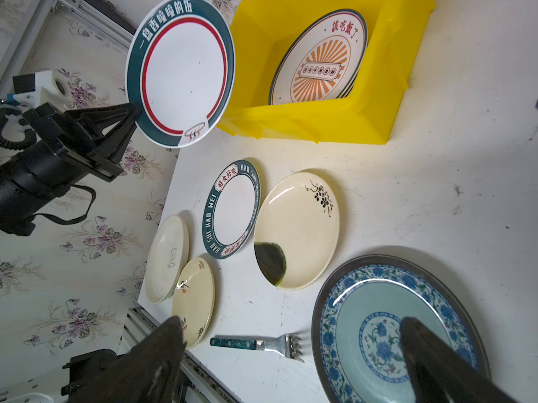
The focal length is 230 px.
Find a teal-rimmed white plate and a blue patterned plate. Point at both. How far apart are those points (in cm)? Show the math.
Teal-rimmed white plate: pixel (181, 63), depth ≈ 30.8 cm
Blue patterned plate: pixel (378, 290), depth ≈ 23.2 cm
Gap across the image ≈ 35.3 cm
Depth gap = 30.8 - 23.2 = 7.6 cm
Total distance = sqrt(gap across the image^2 + depth gap^2) = sqrt(35.3^2 + 7.6^2) = 36.1 cm
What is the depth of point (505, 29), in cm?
22.0
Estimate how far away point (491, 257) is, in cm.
18.3
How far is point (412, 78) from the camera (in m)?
0.270
